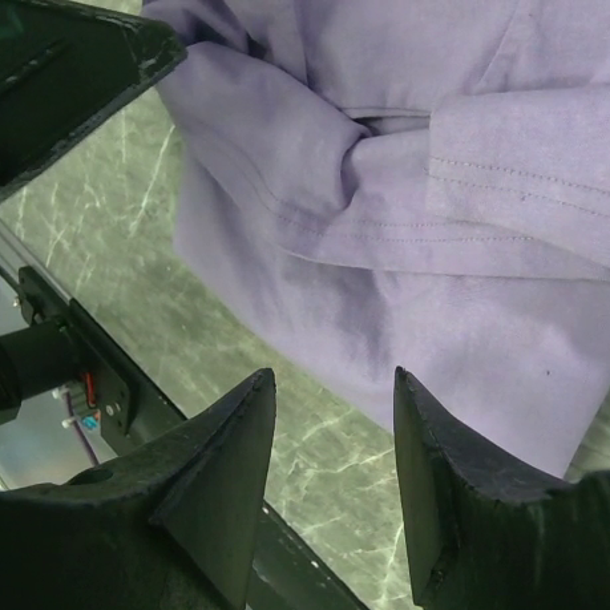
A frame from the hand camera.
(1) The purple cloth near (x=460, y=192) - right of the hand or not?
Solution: Yep
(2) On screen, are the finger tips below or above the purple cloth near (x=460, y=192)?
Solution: Below
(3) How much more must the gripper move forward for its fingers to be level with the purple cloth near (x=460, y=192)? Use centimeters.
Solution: 6.7 centimeters
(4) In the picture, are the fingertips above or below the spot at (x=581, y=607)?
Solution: Above
